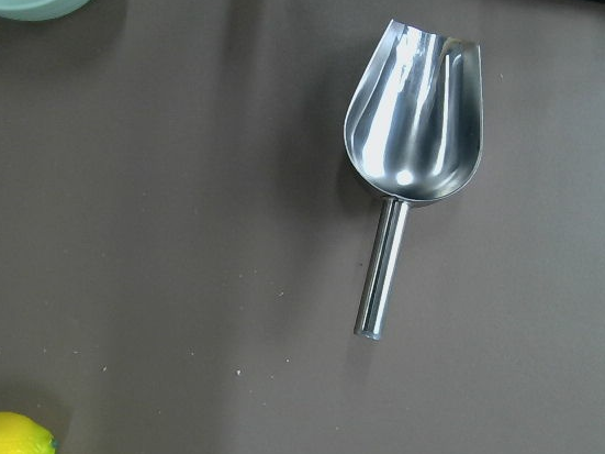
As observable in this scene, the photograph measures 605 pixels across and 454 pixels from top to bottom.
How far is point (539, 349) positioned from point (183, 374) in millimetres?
268

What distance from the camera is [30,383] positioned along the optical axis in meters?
0.37

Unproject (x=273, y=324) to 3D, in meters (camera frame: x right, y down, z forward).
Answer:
(-0.021, 0.073, 0.377)

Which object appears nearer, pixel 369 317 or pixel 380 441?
pixel 369 317

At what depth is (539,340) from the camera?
1.250ft

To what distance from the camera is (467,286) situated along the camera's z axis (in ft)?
1.26

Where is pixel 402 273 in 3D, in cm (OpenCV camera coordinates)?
(7.6, 3.5, 38.3)

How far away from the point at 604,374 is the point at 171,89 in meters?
0.39

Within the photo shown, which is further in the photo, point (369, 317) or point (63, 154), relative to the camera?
point (63, 154)

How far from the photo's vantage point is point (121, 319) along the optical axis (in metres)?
0.37

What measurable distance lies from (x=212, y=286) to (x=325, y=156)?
0.426 ft

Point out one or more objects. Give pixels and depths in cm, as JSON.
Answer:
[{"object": "metal scoop", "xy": [415, 119], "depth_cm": 37.4}]

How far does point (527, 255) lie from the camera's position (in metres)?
0.39

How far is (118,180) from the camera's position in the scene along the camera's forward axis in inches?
15.08

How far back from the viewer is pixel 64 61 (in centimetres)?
39.0

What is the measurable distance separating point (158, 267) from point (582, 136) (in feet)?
1.12

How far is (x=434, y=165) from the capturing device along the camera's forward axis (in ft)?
1.20

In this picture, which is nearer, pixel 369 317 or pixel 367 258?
pixel 369 317
